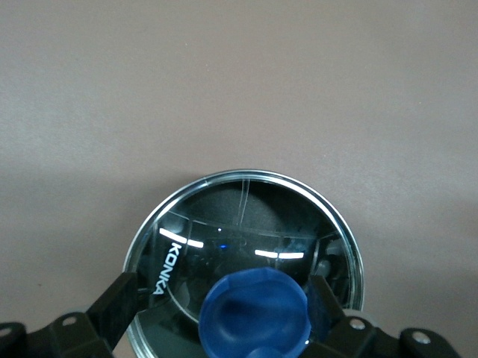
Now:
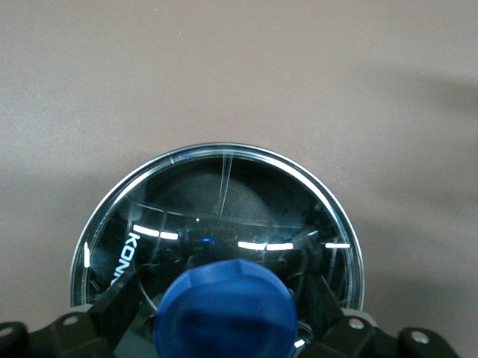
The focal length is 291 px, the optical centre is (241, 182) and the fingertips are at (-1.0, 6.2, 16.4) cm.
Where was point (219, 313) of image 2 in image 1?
[249, 311]
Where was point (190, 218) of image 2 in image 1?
[213, 228]
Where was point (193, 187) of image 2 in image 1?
[215, 201]
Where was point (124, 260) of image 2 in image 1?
[168, 265]
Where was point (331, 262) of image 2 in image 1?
[337, 270]
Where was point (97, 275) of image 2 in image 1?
[145, 278]
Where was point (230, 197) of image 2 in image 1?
[247, 210]
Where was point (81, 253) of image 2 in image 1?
[131, 259]
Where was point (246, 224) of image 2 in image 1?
[261, 235]
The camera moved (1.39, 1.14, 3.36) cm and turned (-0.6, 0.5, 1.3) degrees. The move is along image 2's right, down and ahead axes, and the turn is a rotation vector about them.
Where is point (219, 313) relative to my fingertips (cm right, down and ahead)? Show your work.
In image 1: (249, 311)
Lens distortion: small
With the camera's turn undone = (249, 311) rotated by (0.6, -0.5, -1.3) degrees = (249, 307)
Parallax in x = 249 - 219 = 30 px
Pixels from centre = 249 - 241 = 8 px
Depth = (focal length * move right - pixels from centre * move ahead) / parallax = (291 * 1.39 - 8 * 3.36) / 30 = (404.49 - 26.88) / 30 = 377.61 / 30 = 12.6 cm
Right of the camera = (x - centre x) * depth / focal length = (219 - 241) * 12.6 / 291 = -1.0 cm
Down from the camera = (y - centre y) * depth / focal length = (313 - 182) * 12.6 / 291 = 5.7 cm
From the fingertips = (right, down, depth) - fingertips = (-1.0, 5.7, 12.6) - (-1.0, 6.2, 16.4) = (0.0, -0.5, -3.8) cm
Between the fingers? maybe
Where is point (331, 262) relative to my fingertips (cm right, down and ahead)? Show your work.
In image 1: (337, 270)
Lens distortion: small
With the camera's turn undone = (337, 270) rotated by (0.6, -0.5, -1.3) degrees = (336, 264)
Parallax in x = 336 - 331 = 5 px, too small to triangulate
Depth by eye ≈ 18.2 cm
Right of the camera = (x - centre x) * depth / focal length = (331 - 241) * 18.2 / 291 = 5.6 cm
Down from the camera = (y - centre y) * depth / focal length = (262 - 182) * 18.2 / 291 = 5.0 cm
From the fingertips = (right, down, depth) - fingertips = (5.6, 5.0, 18.2) - (-1.0, 6.2, 16.4) = (6.6, -1.2, 1.8) cm
Between the fingers? no
